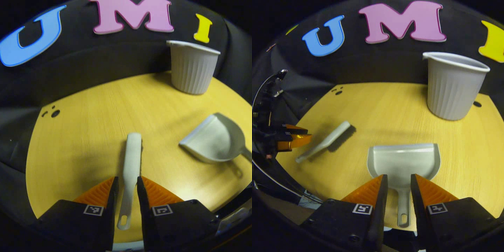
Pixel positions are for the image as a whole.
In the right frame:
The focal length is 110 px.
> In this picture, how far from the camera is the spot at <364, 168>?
Approx. 24.9 cm
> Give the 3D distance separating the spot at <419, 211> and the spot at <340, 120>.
Approx. 40.6 cm
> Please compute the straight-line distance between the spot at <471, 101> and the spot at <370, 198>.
Approx. 31.6 cm
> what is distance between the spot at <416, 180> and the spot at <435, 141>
Approx. 17.1 cm
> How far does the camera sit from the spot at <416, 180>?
Approx. 11.2 cm
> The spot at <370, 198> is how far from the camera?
Approx. 8.2 cm
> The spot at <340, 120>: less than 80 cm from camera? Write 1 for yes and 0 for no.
1
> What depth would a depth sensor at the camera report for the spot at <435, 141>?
Approx. 24.6 cm
